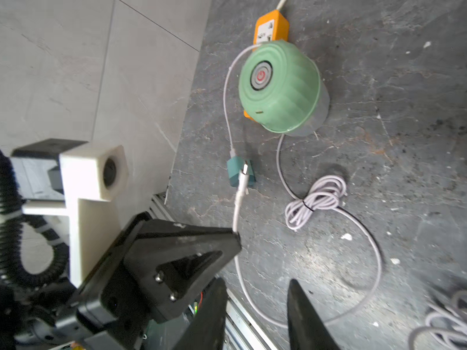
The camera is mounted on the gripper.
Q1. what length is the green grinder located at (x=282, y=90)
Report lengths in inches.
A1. about 4.7in

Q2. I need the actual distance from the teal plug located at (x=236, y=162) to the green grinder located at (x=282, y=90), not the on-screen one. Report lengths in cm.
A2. about 16.6cm

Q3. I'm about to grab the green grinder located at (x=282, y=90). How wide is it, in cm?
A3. about 8.4cm

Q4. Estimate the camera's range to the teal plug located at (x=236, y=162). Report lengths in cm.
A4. about 33.5cm

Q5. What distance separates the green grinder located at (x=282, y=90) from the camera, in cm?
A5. about 19.1cm

